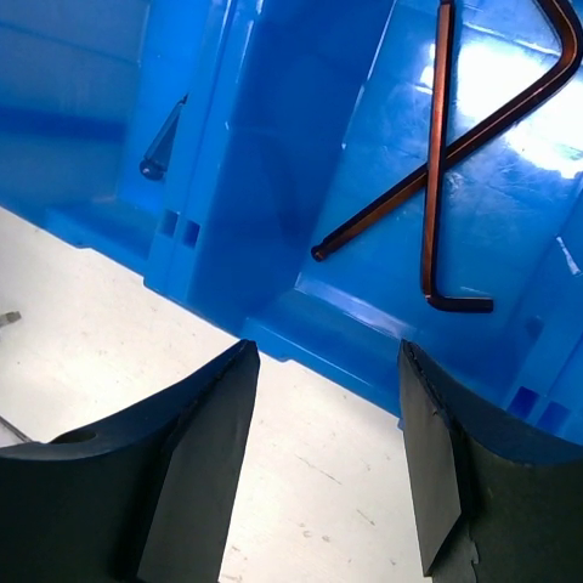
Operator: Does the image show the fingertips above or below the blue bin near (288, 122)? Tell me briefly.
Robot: In the image, the fingertips are below the blue bin near (288, 122).
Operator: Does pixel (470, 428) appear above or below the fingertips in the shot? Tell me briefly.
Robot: In the shot, pixel (470, 428) is below the fingertips.
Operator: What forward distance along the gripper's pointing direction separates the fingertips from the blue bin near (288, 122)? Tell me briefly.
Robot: Something like 11.1 cm.
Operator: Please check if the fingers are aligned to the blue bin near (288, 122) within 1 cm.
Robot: no
